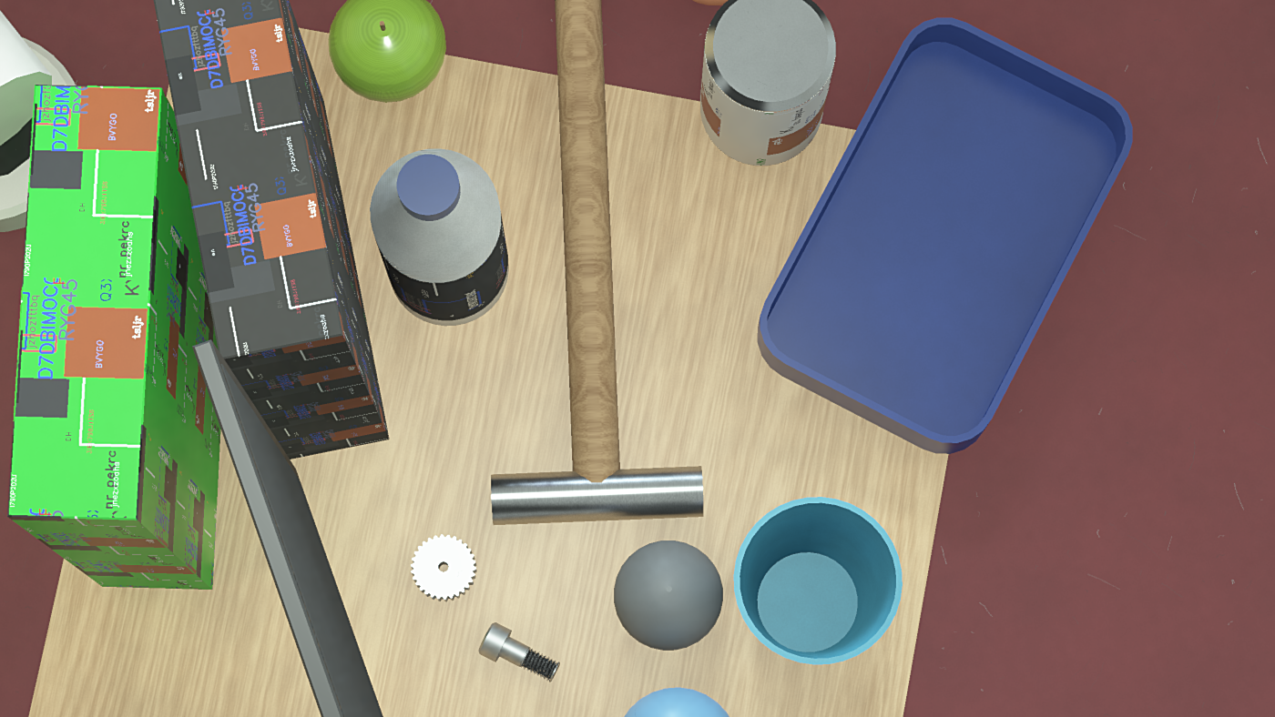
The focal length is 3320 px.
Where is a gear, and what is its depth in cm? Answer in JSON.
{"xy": [439, 557], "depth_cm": 172.9}
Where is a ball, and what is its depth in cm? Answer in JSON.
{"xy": [668, 595], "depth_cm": 168.2}
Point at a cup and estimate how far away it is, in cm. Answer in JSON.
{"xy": [818, 580], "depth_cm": 173.6}
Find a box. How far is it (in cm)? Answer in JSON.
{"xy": [114, 346], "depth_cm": 148.6}
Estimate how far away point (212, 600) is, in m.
1.738
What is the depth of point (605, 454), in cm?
172.8
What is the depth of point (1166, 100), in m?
1.789
